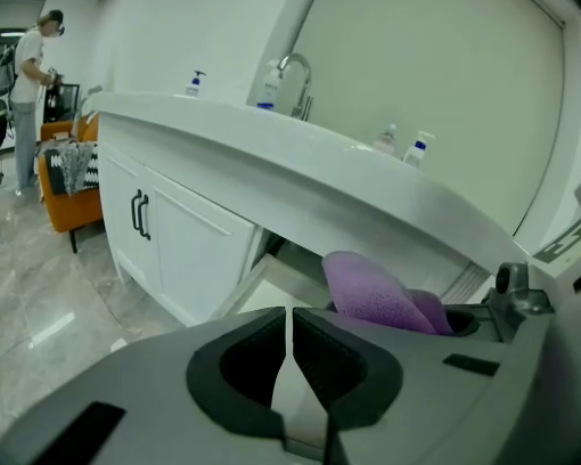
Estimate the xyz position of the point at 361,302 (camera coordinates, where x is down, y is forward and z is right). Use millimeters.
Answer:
(55, 125, 55)

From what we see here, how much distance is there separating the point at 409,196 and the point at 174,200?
1.149 feet

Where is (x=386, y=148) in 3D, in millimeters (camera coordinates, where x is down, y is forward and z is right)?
(-251, 450, 293)

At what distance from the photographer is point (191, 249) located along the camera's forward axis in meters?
0.312

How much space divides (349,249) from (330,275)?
7.6 centimetres

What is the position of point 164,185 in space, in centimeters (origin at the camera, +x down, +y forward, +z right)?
(-8.7, 27.4, -23.7)

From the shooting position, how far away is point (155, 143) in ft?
0.800

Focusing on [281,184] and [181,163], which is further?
[181,163]

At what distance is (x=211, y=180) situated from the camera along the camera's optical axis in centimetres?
23.5

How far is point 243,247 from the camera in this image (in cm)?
26.4

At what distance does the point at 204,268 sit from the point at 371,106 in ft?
2.816

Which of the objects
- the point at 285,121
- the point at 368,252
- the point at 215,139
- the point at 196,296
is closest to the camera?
the point at 285,121

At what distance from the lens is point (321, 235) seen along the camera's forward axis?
213 mm

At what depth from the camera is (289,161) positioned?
0.510 ft

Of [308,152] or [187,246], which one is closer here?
[308,152]

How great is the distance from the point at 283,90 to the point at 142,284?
2.843 ft

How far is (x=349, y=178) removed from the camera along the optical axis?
0.475 ft

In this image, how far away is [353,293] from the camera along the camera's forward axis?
0.119m

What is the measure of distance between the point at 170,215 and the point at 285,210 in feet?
0.810

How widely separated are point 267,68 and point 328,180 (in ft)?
2.570

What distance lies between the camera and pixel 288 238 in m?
0.231

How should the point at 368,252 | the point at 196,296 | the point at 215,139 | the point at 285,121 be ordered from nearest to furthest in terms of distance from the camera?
1. the point at 285,121
2. the point at 215,139
3. the point at 368,252
4. the point at 196,296

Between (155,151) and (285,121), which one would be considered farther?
(155,151)
